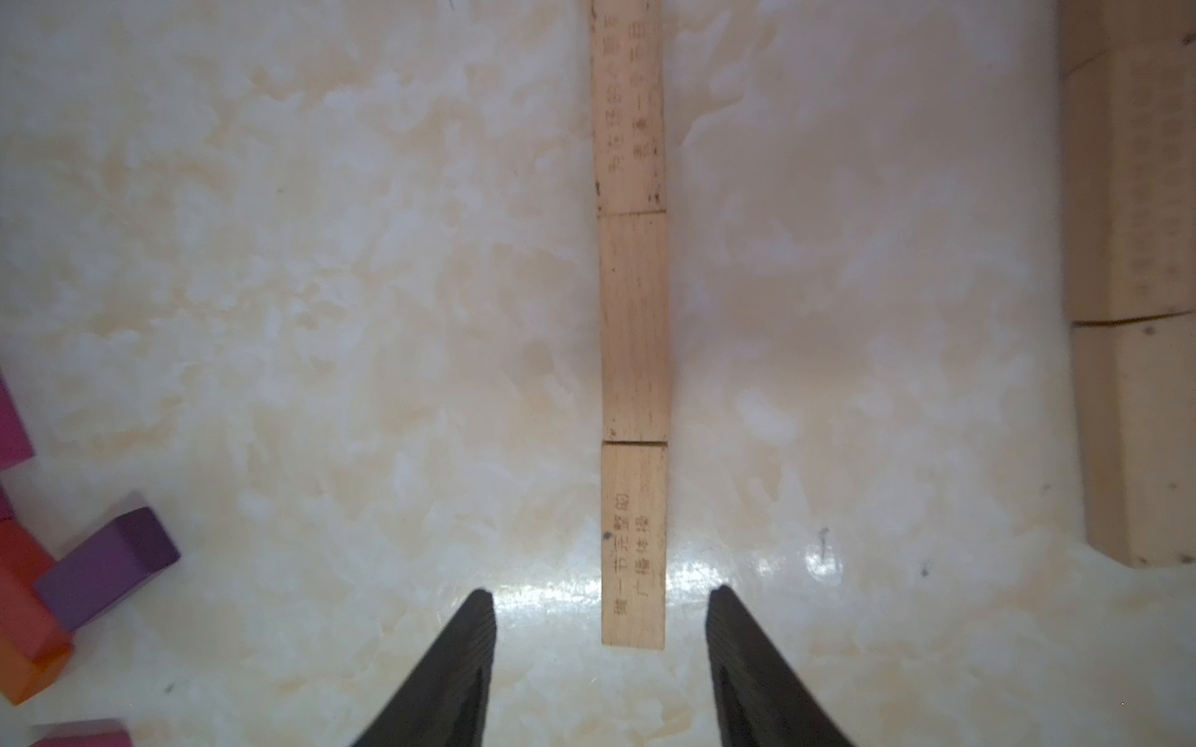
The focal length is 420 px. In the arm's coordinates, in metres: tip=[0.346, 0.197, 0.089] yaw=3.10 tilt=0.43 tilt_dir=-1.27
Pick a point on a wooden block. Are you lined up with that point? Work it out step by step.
Wooden block: pixel (633, 462)
Spot straight below the gripper: (620, 509)
Offset right in the picture ≈ 0.005 m
Offset up in the picture ≈ 0.016 m
Picture right, in the arm's axes = (cos(yaw), sin(yaw)) = (cos(3.10), sin(3.10)) = (-0.999, 0.042)
Picture up, in the arm's axes = (-sin(yaw), cos(yaw)) = (-0.042, -0.999)
Move = offset right × picture right + offset up × picture up = 0.005 × (-0.999, 0.042) + 0.016 × (-0.042, -0.999) = (-0.006, -0.016) m
Goal = tip + move = (0.346, 0.197) + (-0.006, -0.016) = (0.340, 0.181) m
Length of the move = √((-0.006)² + (-0.016)²) = 0.017 m
Lined up (within 0.02 m)? 0.017 < 0.02, so yes
